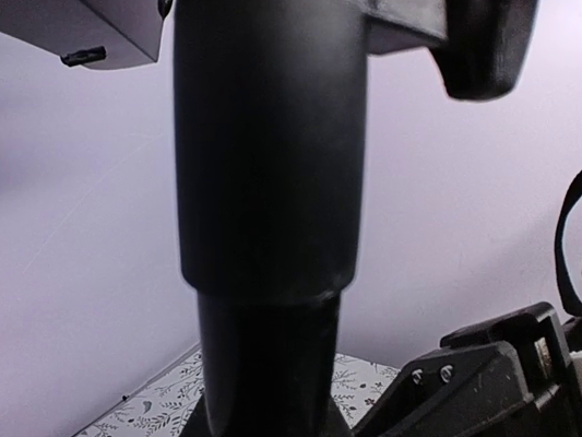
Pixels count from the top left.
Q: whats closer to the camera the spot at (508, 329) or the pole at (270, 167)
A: pole at (270, 167)
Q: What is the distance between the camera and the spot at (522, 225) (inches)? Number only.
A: 20.0
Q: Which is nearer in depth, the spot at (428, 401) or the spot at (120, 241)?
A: spot at (428, 401)
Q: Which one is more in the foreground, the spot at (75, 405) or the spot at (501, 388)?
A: spot at (501, 388)
